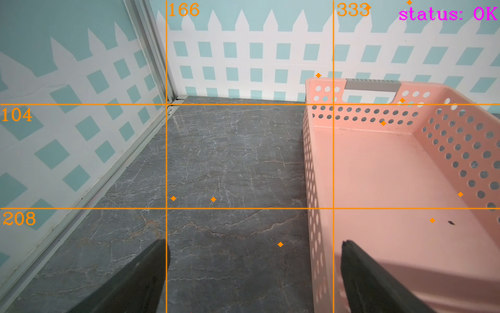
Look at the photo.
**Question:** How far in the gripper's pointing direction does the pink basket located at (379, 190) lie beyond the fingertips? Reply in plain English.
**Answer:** Roughly 0.12 m.

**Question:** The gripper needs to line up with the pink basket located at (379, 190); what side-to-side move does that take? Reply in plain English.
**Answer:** Close to 0.17 m right.

